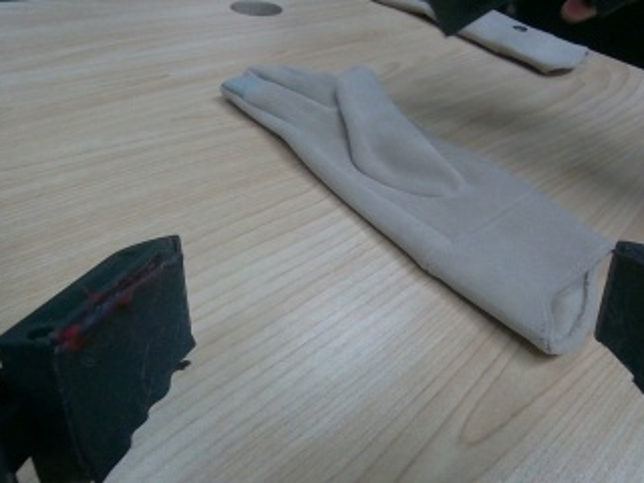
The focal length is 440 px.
Prompt: In this picture, how far from the camera is the glove at 429,190 (centimeters)?
Response: 22.6

Prompt: What's the distance from my viewpoint to pixel 353,280 (centimeters)?
Response: 17.8

Prompt: Identify whichever of pixel 540,387 and pixel 451,222 lies farther from the camera.
Response: pixel 451,222

Prompt: Estimate the distance from the camera to pixel 624,292. (in centimeters)
Response: 7.8

